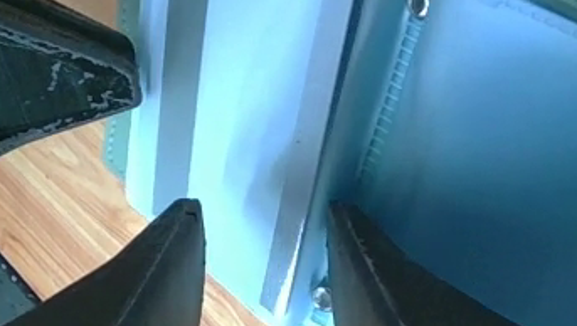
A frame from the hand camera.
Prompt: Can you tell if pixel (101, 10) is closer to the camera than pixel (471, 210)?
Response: no

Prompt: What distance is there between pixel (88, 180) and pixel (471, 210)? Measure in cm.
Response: 14.1

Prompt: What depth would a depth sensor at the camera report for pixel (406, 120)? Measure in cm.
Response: 12.8

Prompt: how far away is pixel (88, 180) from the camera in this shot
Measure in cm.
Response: 22.8

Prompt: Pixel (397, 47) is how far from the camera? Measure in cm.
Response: 12.7

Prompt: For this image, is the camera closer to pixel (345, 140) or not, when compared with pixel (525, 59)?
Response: no

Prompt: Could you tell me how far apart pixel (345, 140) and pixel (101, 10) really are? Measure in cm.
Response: 9.0

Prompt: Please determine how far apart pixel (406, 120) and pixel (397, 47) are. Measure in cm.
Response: 1.3

